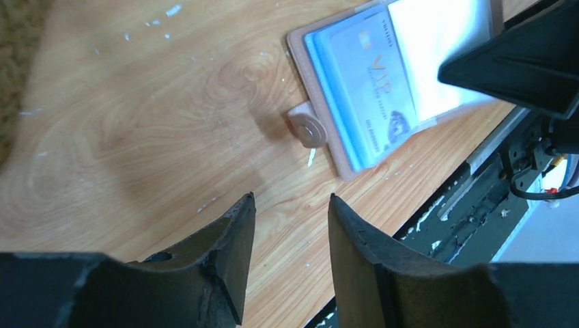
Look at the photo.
<question>Tell me whether the surface at (x=123, y=110) is closer to the camera than the surface at (x=382, y=236).</question>
<answer>no</answer>
<question>Which has the larger distance to the camera, the surface at (x=408, y=59) or the surface at (x=117, y=199)? Use a full sentence.</question>
<answer>Looking at the surface at (x=408, y=59) and the surface at (x=117, y=199), the one further back is the surface at (x=408, y=59).</answer>
<question>What's the camera's distance to the surface at (x=16, y=57) (millimeters)? A rough figure will do. Use a full sentence.</question>
<answer>Seen from the camera, the surface at (x=16, y=57) lies at a depth of 102 millimetres.</answer>
<question>Tell me the distance from the camera to the surface at (x=386, y=103). I need it in millimeters. A rough figure will do. Use a full sentence.</question>
<answer>From the look of it, the surface at (x=386, y=103) is 205 millimetres from the camera.</answer>
<question>What's the camera depth reading for the surface at (x=107, y=59) (millimeters)? A rough figure will do. Use a full sentence.</question>
<answer>The surface at (x=107, y=59) sits 136 millimetres from the camera.</answer>
